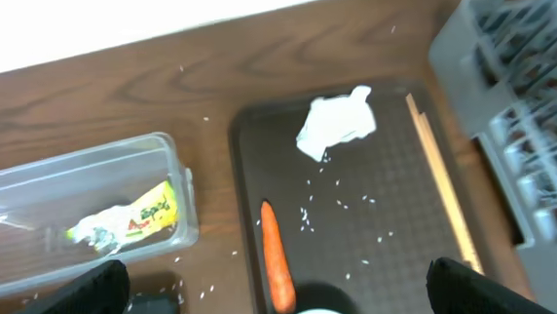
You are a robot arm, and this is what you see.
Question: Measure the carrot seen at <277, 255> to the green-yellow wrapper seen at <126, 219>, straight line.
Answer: 20.2 centimeters

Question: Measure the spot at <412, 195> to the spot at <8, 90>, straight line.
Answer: 65.2 centimeters

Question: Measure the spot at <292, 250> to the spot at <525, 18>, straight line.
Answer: 48.6 centimeters

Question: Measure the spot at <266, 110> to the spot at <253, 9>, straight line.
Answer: 19.4 centimeters

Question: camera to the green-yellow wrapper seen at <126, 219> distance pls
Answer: 40.9 centimeters

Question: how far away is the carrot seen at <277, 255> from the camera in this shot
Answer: 38.5 centimeters

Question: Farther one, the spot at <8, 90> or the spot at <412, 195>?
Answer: the spot at <8, 90>

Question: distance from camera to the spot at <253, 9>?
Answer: 54.1 centimeters

